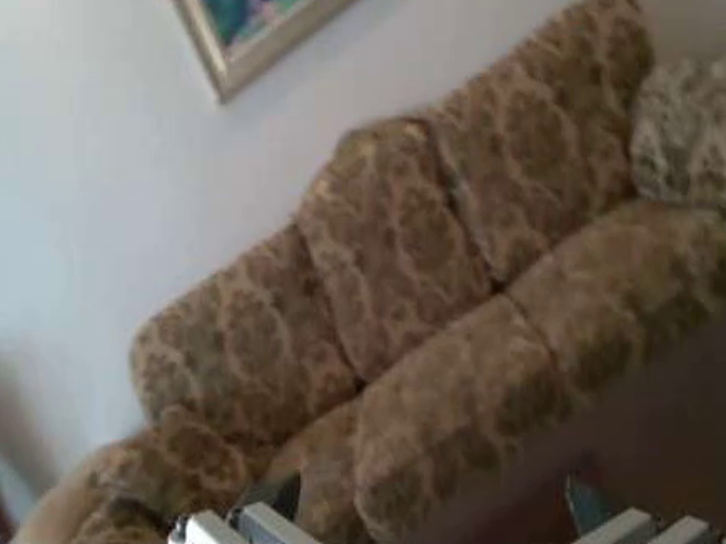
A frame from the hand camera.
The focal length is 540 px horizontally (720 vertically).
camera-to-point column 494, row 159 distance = 1.83 m
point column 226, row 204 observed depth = 2.23 m
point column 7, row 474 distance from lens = 2.39 m
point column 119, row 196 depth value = 2.24 m
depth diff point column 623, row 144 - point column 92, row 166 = -0.46 m
